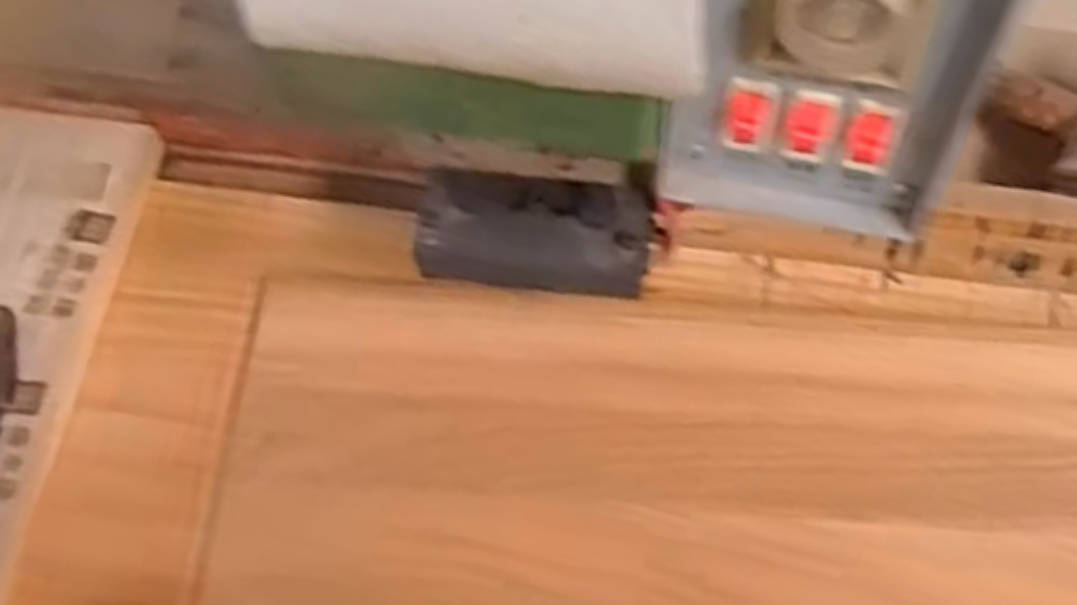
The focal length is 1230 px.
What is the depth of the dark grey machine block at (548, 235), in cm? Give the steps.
Edges: (414, 226), (654, 242)
Real size ≈ 10.2 cm
Size in pixels = √((654 - 414)² + (242 - 226)²) = 241 px
Depth = focal length × real size / size in pixels = 1230 × 10.2 / 241 = 52.1 cm
